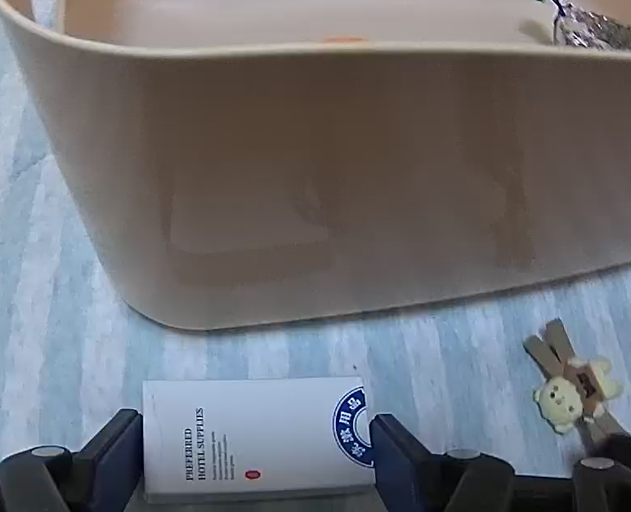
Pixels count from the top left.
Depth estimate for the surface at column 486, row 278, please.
0.183 meters

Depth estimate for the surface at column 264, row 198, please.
0.118 meters

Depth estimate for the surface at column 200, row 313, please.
0.164 meters

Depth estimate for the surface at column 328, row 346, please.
0.183 meters

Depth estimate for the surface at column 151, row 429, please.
0.136 meters

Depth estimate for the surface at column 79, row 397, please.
0.162 meters

